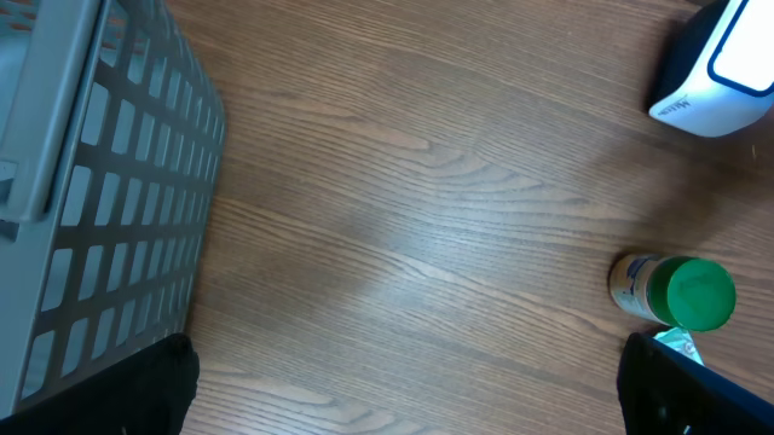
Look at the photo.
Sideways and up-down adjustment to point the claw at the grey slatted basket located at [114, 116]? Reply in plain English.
About 12.1cm to the left and 3.7cm up.

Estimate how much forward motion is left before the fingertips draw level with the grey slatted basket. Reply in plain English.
Close to 10.3cm.

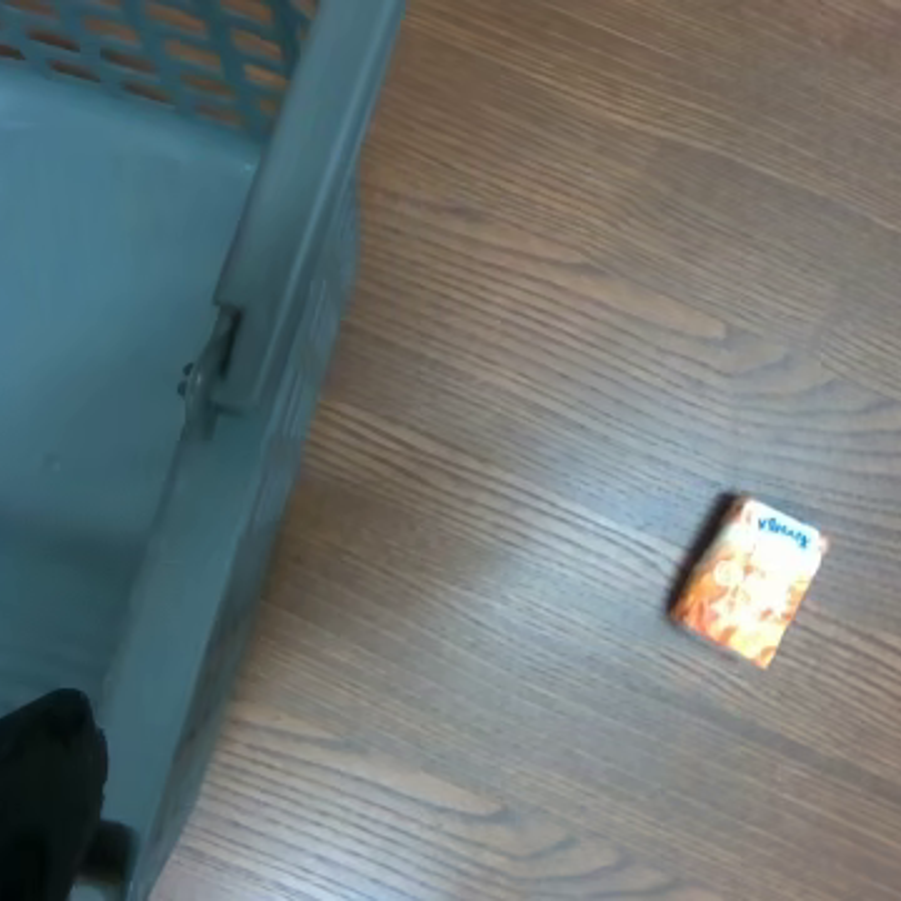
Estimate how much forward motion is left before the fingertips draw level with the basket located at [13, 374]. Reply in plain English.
Close to 30.8cm.

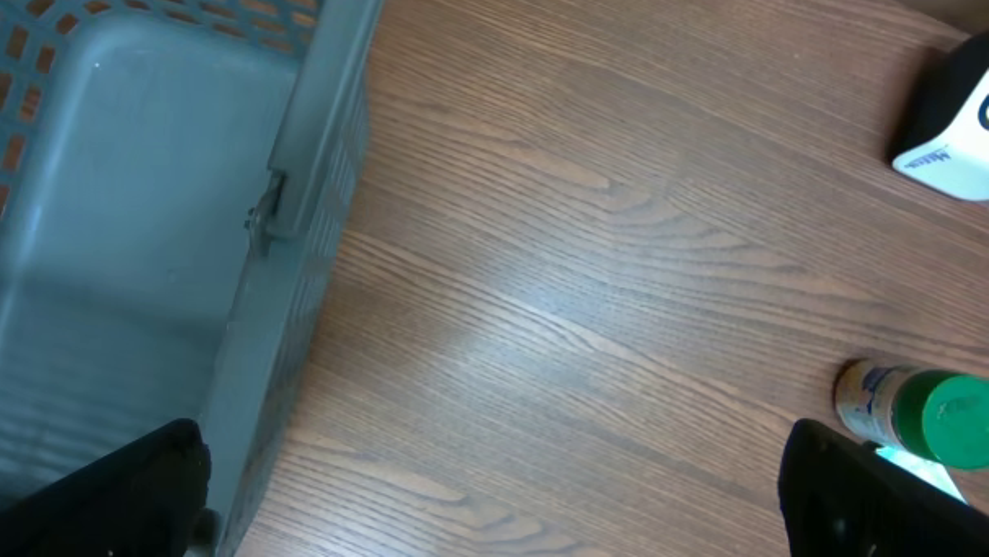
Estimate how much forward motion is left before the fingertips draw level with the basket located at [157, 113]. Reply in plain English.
Close to 34.5cm.

